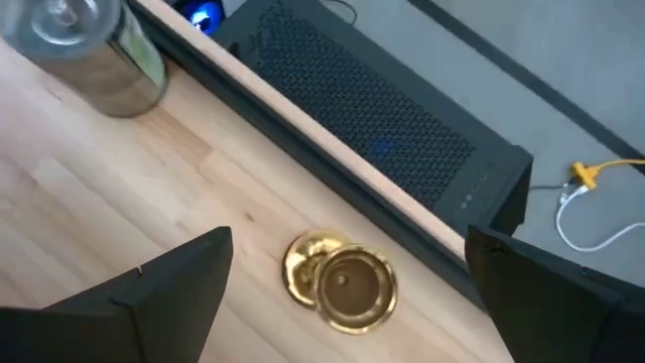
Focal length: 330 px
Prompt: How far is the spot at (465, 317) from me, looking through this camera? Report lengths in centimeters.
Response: Approximately 28 centimeters

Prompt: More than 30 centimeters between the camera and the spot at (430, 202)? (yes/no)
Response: Yes

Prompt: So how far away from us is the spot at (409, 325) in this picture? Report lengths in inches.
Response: Approximately 11 inches

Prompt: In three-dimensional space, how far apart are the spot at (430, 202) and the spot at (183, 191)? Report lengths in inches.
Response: Approximately 13 inches

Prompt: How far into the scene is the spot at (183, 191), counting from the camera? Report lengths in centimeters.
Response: Approximately 28 centimeters

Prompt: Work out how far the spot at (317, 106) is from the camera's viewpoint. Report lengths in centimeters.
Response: Approximately 49 centimeters

